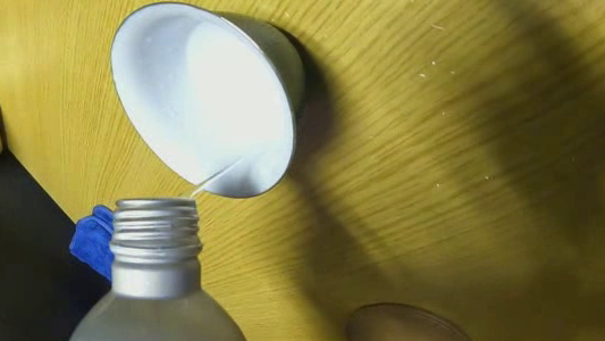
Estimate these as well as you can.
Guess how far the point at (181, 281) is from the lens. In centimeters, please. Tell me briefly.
Roughly 8.7 cm from the viewpoint.

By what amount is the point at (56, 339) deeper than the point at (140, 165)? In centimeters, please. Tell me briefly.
That's about 8.3 cm.

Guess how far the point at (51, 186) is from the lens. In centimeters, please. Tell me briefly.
Roughly 42.5 cm from the viewpoint.

